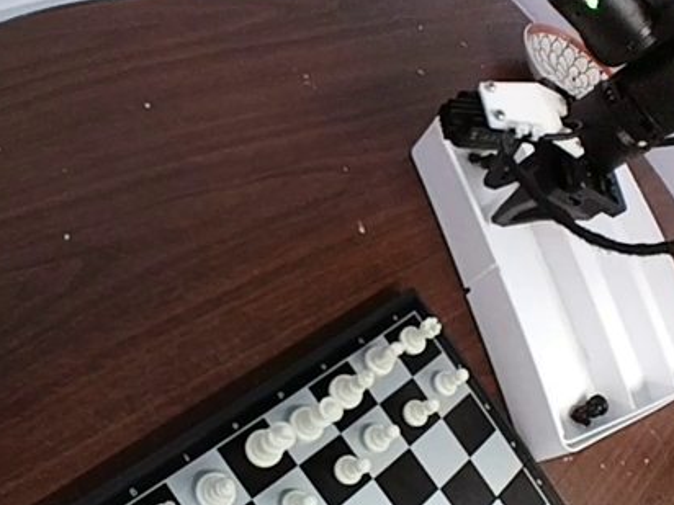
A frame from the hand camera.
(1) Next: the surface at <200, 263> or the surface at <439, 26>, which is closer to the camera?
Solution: surface at <200, 263>
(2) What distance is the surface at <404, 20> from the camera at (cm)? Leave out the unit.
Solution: 57.6
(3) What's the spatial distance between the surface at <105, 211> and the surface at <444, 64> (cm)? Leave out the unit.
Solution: 39.1
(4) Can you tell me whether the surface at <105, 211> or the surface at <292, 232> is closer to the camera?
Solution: surface at <105, 211>
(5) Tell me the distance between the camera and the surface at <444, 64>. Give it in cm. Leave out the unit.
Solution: 55.9
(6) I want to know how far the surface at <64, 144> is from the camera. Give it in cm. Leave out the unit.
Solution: 33.1
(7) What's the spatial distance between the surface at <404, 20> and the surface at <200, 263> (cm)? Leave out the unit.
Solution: 39.6
